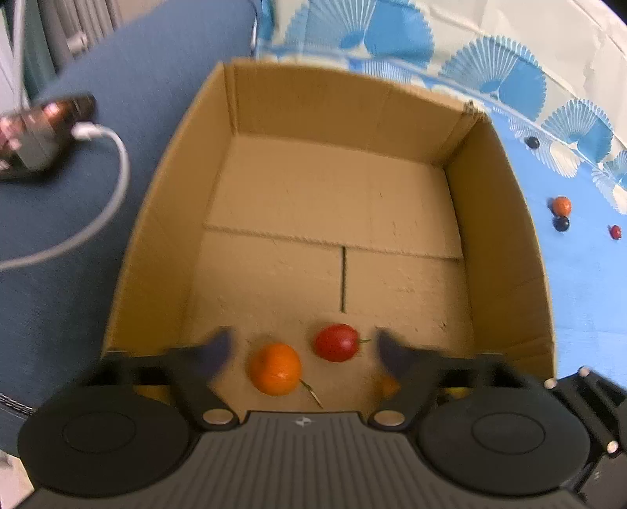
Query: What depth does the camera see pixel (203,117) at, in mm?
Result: Around 214mm
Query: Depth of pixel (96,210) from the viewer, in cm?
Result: Around 14.2cm
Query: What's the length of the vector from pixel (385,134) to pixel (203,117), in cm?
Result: Around 19.6cm
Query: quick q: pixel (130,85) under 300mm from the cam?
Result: Yep
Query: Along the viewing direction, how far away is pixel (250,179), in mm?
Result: Around 291mm
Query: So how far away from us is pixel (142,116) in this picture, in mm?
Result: Around 187mm
